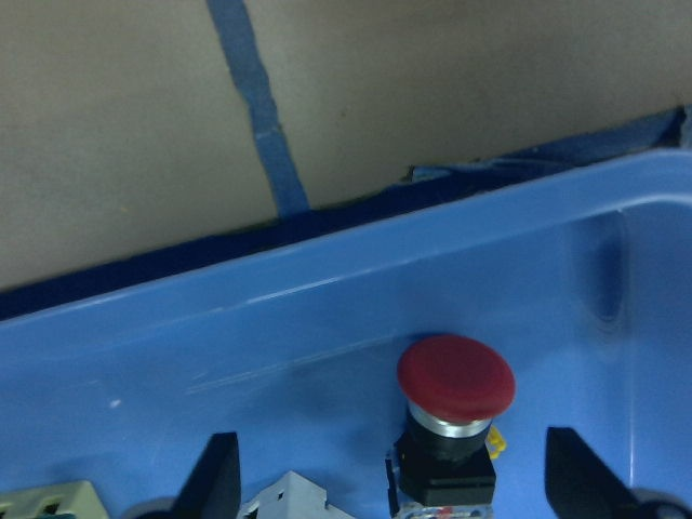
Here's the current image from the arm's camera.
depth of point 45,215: 149 millimetres
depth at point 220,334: 167 millimetres
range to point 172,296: 130 millimetres
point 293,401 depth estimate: 181 millimetres
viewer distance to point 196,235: 154 millimetres
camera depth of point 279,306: 163 millimetres
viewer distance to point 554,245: 160 millimetres
